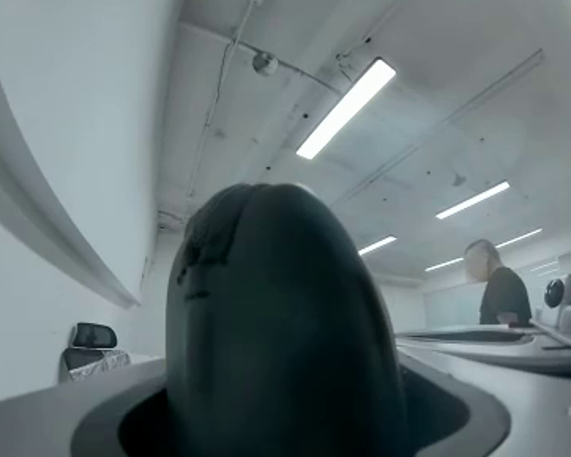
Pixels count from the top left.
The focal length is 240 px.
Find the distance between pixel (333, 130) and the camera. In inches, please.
79.9 in
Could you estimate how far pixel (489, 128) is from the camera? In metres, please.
2.318 m
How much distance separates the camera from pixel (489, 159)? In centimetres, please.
277.1 cm
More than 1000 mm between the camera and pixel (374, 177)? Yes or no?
yes
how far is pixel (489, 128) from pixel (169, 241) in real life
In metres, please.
5.438 m
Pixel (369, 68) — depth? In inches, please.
58.8 in
